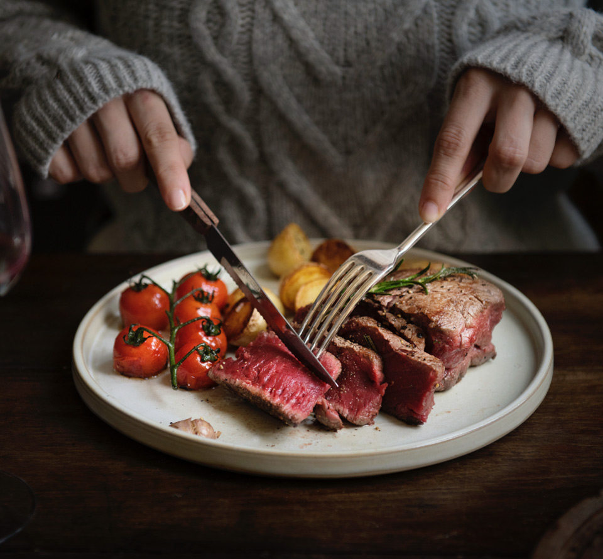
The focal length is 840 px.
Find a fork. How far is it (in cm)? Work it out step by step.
Location: (364, 277)
Endpoints: (302, 337), (483, 164)
Span in pixels = sqrt((483 - 302)^2 + (337 - 164)^2) = 250 px
Physical span: about 14.1 cm
Distance = focal length * physical span / span in pixels = 840 * 14.1 / 250 = 47.4 cm
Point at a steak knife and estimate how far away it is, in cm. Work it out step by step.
Location: (250, 285)
Endpoints: (190, 204), (335, 387)
Span in pixels = sqrt((335 - 190)^2 + (387 - 204)^2) = 233 px
Physical span: about 13.3 cm
Distance = focal length * physical span / span in pixels = 840 * 13.3 / 233 = 47.9 cm
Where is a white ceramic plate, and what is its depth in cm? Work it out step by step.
Location: (306, 441)
Endpoints: (80, 392), (544, 396)
Span in pixels = sqrt((544 - 80)^2 + (396 - 392)^2) = 464 px
Physical span: about 24.7 cm
Distance = focal length * physical span / span in pixels = 840 * 24.7 / 464 = 44.7 cm
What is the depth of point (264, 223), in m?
0.693
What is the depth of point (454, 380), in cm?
47.5
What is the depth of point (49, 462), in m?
0.429
